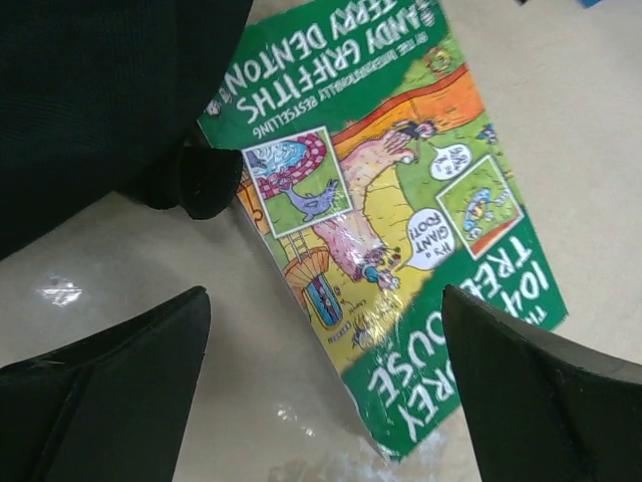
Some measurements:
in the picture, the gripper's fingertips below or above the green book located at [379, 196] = below
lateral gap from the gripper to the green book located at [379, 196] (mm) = right by 24
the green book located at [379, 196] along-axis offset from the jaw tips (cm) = 4.9
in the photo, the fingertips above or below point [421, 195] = below
